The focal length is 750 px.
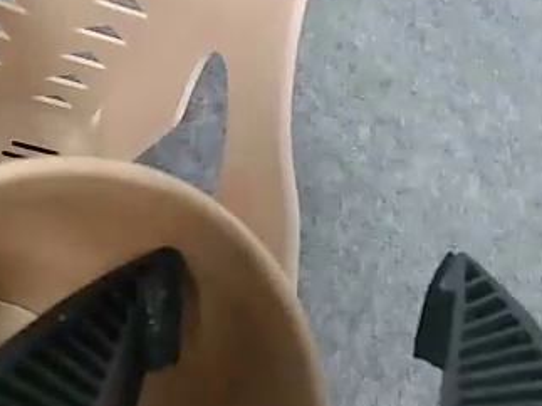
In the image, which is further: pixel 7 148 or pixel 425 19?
pixel 425 19

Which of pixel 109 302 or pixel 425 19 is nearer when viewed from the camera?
pixel 109 302

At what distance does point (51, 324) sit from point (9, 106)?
154 mm

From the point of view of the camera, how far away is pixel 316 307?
11.41 inches

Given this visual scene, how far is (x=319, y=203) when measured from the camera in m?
0.298

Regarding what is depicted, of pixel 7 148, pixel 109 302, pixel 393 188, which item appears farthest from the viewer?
pixel 393 188

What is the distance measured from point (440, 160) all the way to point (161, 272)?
0.754ft

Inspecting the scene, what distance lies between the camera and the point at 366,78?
1.052 ft

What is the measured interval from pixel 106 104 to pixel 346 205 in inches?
4.28

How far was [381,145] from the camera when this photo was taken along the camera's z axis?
1.043ft

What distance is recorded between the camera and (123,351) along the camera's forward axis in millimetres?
104

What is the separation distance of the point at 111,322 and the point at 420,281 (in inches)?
8.85

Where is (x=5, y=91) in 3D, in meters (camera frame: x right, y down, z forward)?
(-0.083, -0.035, 0.234)

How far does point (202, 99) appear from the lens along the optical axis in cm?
28.0

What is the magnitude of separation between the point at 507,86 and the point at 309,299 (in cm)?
15.1

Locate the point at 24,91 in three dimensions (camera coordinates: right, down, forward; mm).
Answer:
(-78, -35, 235)

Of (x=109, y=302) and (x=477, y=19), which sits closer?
(x=109, y=302)

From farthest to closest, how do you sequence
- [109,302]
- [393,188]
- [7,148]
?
[393,188] → [7,148] → [109,302]

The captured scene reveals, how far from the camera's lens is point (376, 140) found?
0.317 meters

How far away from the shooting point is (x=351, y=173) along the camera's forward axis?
30.8cm

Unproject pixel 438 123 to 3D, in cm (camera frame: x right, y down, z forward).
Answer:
(7.4, -3.5, 33.6)

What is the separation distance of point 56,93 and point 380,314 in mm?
151

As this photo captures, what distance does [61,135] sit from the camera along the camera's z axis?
0.247 metres
